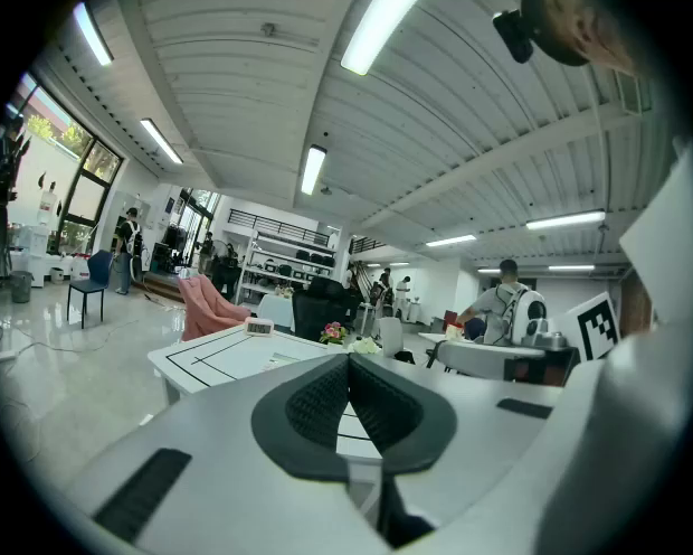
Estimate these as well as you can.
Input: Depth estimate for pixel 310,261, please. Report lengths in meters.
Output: 3.63
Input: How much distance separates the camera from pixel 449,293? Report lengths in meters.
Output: 4.41
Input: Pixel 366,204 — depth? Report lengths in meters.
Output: 3.34
